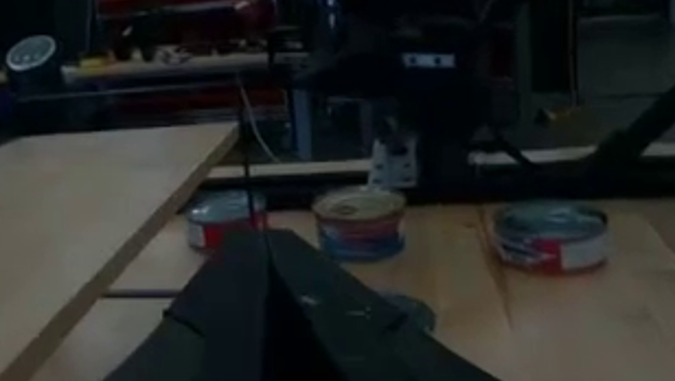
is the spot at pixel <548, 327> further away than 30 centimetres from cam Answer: yes
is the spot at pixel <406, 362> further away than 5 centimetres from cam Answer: yes
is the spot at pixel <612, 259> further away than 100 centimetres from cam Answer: no
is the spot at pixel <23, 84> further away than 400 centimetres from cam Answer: no
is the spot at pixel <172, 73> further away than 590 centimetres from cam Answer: no
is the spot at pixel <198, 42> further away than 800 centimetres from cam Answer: no
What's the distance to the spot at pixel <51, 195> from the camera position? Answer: roughly 40.3 centimetres
